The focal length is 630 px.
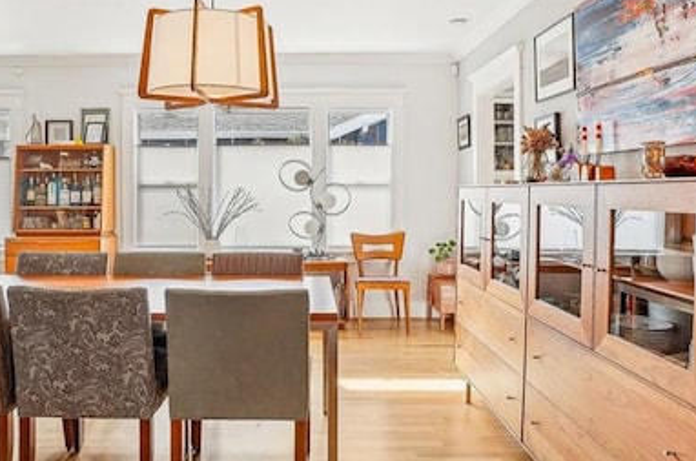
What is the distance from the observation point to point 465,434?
10.5ft

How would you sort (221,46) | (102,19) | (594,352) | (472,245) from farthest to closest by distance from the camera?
(102,19) > (472,245) > (221,46) > (594,352)

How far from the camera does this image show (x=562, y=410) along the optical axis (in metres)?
2.34

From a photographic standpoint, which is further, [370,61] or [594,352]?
[370,61]

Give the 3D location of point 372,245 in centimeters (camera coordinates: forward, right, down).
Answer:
(582, 22, 13)

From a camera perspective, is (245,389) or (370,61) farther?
(370,61)

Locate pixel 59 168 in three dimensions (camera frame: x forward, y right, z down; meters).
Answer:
(5.72, -2.69, -0.58)

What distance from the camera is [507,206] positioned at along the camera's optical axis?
3.00m

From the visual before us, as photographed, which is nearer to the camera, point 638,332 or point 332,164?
point 638,332

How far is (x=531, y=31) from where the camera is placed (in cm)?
404

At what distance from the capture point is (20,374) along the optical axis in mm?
2239

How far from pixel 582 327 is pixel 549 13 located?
7.44ft

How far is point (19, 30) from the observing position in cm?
482

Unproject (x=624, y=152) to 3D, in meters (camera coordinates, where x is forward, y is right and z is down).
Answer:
(2.92, 1.25, -0.36)

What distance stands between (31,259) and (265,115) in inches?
120

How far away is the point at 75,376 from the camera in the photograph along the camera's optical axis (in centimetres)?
225

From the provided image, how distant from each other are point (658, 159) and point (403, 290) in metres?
3.43

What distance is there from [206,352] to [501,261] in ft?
4.97

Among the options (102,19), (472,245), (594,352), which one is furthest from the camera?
(102,19)

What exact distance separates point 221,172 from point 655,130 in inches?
165

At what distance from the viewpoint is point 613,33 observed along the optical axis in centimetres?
294

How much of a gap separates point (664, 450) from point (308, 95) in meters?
4.80

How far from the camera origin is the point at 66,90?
588 cm
